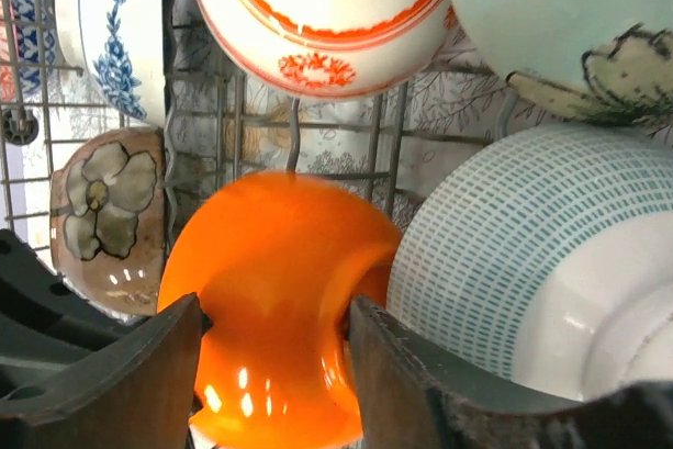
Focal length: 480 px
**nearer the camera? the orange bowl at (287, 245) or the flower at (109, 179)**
orange bowl

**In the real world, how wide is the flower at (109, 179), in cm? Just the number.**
4.8

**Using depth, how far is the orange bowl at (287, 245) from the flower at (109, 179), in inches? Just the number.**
6.4

